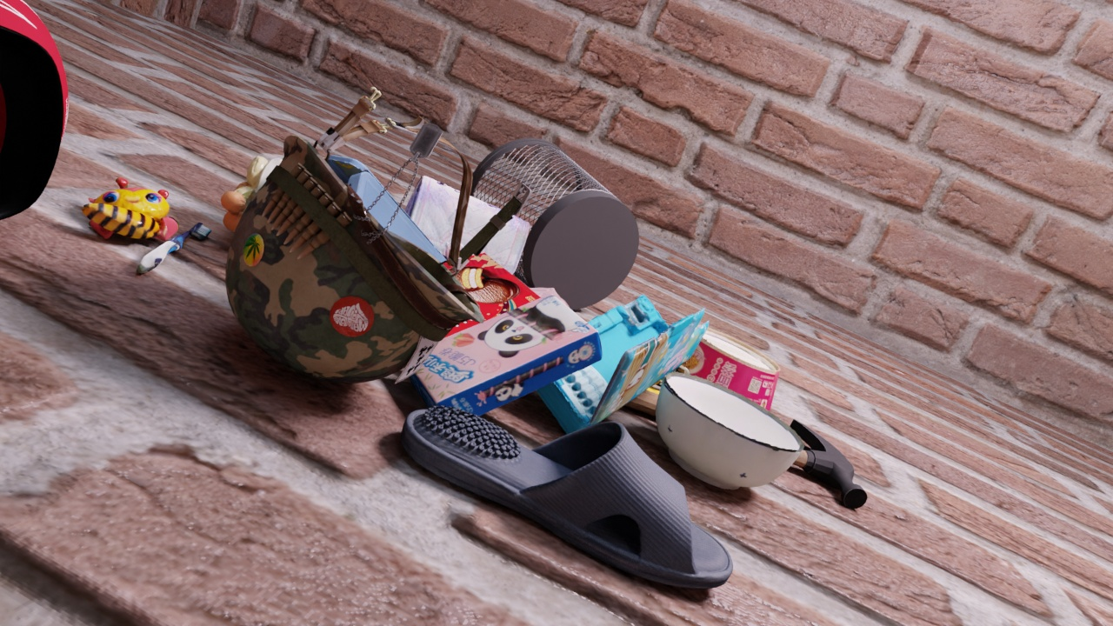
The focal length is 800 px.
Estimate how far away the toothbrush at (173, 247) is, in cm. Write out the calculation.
Edge pixels: (136, 270), (209, 228)
Real size across the view: about 8.1 cm
Size in the image = sqrt((209 - 136)^2 + (270 - 228)^2) = 84 px
Depth = focal length * real size / size in the image = 800 * 8.1 / 84 = 77.1 cm
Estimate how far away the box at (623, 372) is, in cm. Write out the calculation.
Edge pixels: (553, 416), (702, 310)
Real size across the view: about 18.6 cm
Size in the image = sqrt((702 - 553)^2 + (416 - 310)^2) = 183 px
Depth = focal length * real size / size in the image = 800 * 18.6 / 183 = 81.3 cm
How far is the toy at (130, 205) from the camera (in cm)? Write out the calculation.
Edge pixels: (82, 206), (169, 210)
Real size across the view: about 8.2 cm
Size in the image = sqrt((169 - 82)^2 + (210 - 206)^2) = 87 px
Depth = focal length * real size / size in the image = 800 * 8.2 / 87 = 75.4 cm
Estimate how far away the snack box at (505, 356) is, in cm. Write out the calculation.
Edge pixels: (420, 394), (587, 323)
Real size across the view: about 15.8 cm
Size in the image = sqrt((587 - 420)^2 + (394 - 323)^2) = 181 px
Depth = focal length * real size / size in the image = 800 * 15.8 / 181 = 69.8 cm
